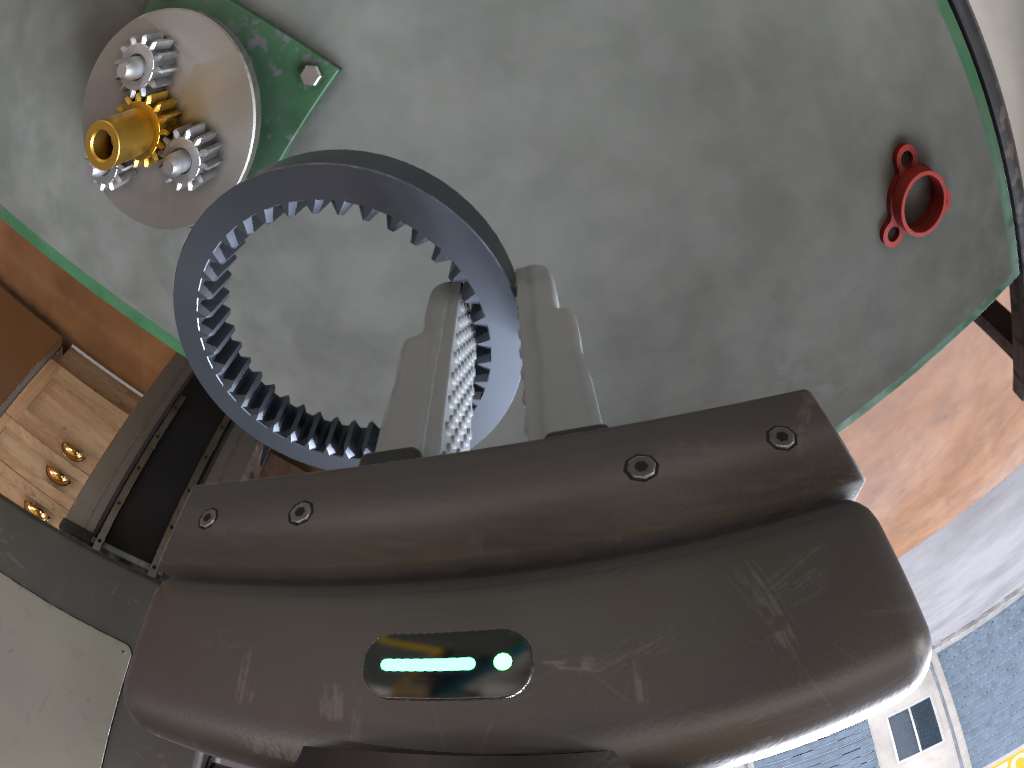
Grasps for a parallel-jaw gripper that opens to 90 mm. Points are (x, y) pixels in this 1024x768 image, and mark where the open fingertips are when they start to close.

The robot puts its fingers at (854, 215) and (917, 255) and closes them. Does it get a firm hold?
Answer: No

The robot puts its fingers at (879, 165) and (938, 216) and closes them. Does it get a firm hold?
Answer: Yes

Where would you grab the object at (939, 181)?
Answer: [[901, 256], [926, 148]]

